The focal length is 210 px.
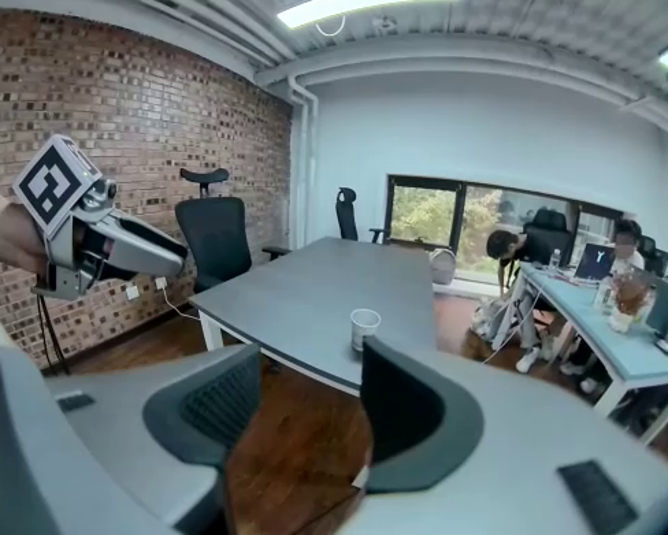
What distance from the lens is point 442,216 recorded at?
2196mm

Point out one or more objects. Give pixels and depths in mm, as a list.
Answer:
- cup (364, 327): 482 mm

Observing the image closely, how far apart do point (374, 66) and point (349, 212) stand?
158.9cm

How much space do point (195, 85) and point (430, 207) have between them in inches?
103.28

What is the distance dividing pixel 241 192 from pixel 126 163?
3.559 feet

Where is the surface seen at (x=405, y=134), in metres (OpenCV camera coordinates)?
(0.832, -1.447, 1.988)

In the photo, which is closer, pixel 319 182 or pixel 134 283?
pixel 134 283

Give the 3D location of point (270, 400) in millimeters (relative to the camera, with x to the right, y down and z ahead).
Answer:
(-325, 725, 1005)

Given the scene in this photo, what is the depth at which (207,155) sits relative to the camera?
4.611 feet

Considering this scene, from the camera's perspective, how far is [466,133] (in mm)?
1761

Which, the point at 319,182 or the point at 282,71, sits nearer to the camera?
the point at 282,71

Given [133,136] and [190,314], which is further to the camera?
[190,314]

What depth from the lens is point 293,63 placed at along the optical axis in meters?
1.56

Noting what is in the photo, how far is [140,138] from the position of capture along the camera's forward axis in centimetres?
88.5

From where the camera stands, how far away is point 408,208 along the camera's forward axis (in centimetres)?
230.8

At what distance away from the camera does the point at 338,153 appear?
232.4 cm

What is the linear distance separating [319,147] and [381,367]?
2.79 metres

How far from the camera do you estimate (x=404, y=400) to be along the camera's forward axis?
6.6 cm
